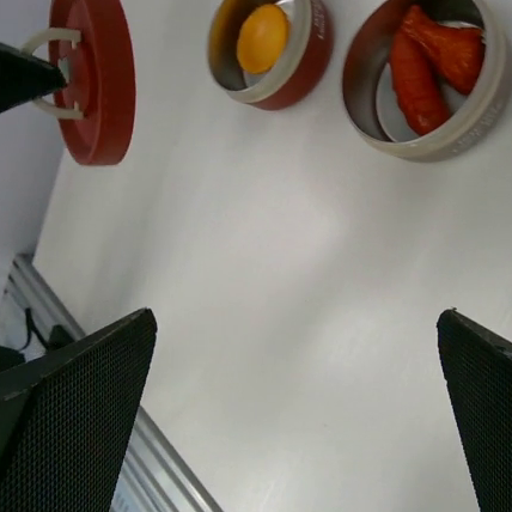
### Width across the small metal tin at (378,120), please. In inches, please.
about 4.4 inches

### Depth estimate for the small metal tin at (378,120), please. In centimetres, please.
about 37.1 centimetres

